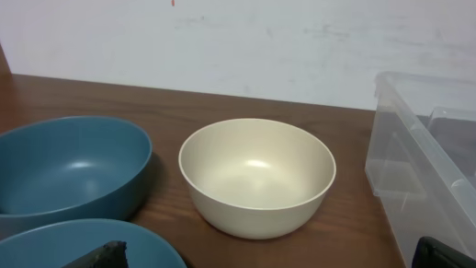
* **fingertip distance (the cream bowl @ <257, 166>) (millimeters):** 295
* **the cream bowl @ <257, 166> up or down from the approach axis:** down
